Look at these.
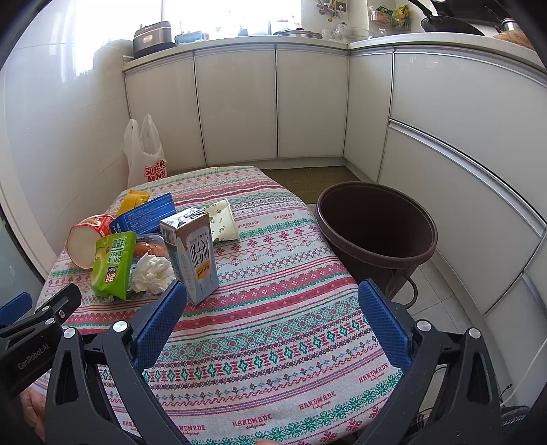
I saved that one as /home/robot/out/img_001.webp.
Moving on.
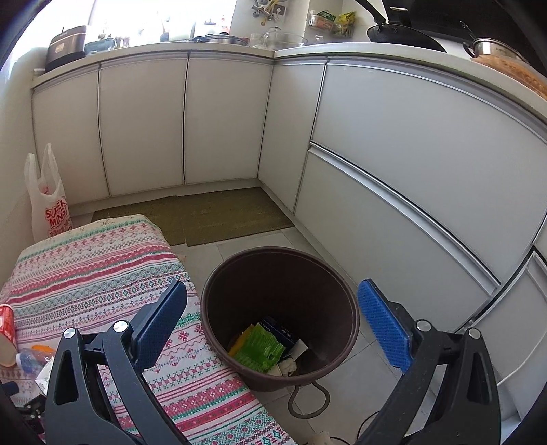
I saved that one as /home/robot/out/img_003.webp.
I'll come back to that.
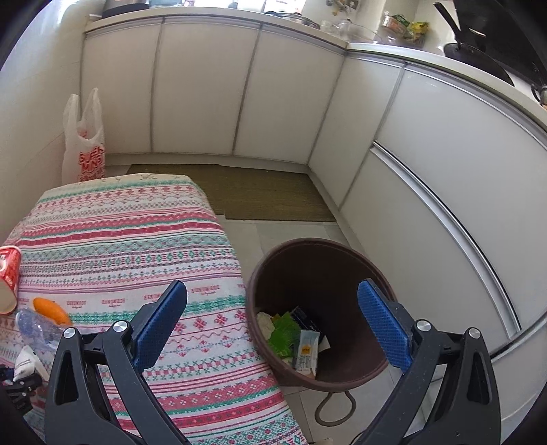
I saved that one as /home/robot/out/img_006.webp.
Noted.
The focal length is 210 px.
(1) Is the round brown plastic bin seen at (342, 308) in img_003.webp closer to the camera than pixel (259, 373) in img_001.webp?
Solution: No.
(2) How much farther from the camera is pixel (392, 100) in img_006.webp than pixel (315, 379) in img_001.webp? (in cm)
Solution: 34.3 cm.
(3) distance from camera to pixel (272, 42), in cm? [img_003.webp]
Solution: 77.2 cm.
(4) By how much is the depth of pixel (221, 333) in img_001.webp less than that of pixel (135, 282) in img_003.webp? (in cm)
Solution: 8.7 cm.
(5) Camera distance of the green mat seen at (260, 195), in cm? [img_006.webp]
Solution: 94.4 cm.
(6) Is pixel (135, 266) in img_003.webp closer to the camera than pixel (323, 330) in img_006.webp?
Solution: Yes.
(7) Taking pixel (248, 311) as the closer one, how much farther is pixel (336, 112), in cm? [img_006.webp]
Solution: 58.8 cm.
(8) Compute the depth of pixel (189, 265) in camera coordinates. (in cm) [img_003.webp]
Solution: 71.3 cm.
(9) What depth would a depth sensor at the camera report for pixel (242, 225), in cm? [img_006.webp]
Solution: 78.9 cm.
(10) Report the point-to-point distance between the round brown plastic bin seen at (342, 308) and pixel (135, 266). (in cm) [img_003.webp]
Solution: 40.5 cm.
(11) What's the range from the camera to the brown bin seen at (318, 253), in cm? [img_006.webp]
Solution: 38.9 cm.
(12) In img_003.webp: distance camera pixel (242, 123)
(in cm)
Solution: 94.5 cm.
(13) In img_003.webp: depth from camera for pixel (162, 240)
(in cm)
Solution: 44.8 cm.
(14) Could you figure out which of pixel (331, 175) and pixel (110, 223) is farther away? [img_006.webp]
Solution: Pixel (331, 175).
